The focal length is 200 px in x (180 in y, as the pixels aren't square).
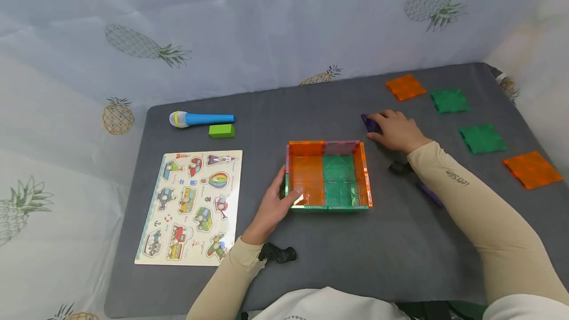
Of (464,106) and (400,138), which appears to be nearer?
(400,138)

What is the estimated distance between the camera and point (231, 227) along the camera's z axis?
18.38 inches

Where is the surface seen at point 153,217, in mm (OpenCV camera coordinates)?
(-319, 155, 496)

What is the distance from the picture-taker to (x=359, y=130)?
52.9 cm

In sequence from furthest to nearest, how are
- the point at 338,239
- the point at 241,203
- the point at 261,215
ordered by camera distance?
the point at 241,203 → the point at 338,239 → the point at 261,215

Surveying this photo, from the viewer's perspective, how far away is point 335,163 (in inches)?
19.88

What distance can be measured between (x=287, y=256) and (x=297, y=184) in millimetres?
173

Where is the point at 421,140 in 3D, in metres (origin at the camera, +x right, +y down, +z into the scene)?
(0.264, -0.040, 0.396)

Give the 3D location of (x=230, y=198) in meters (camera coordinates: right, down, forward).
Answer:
(-0.131, 0.105, 0.493)

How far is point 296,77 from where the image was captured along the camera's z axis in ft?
1.941

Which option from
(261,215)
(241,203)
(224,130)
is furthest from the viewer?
(224,130)

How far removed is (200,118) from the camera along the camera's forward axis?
569 millimetres

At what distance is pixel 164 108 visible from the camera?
25.28 inches

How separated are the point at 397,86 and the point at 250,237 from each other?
57.0 cm

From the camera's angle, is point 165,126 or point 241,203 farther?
point 165,126

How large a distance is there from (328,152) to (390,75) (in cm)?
33.4

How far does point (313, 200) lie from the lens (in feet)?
1.532

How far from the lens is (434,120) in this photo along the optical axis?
51.3cm

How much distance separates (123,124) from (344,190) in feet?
2.291

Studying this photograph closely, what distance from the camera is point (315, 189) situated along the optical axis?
480 millimetres

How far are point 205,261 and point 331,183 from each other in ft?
1.107

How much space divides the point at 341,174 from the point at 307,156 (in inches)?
3.71

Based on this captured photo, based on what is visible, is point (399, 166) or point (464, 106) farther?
point (464, 106)
